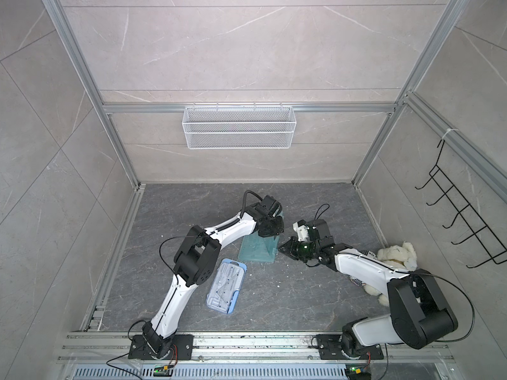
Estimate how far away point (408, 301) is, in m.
0.44
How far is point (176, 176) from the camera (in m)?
1.25
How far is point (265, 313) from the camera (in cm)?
82.2
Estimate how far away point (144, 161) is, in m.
1.17
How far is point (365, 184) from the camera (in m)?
1.24
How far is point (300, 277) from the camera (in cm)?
90.4
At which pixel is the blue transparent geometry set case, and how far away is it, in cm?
(222, 295), 84.3 cm
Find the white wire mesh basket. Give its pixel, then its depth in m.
(255, 130), 0.902 m
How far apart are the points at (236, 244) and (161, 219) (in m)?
0.38
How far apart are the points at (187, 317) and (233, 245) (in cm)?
32.5
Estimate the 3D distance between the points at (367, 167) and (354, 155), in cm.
10.2
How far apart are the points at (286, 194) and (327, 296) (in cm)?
51.9
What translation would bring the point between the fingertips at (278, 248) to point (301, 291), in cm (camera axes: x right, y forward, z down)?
8.4, -2.4, 15.5
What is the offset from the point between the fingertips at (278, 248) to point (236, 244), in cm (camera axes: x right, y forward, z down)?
-16.1, 10.1, 0.1
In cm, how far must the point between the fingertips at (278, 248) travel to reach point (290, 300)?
19.0
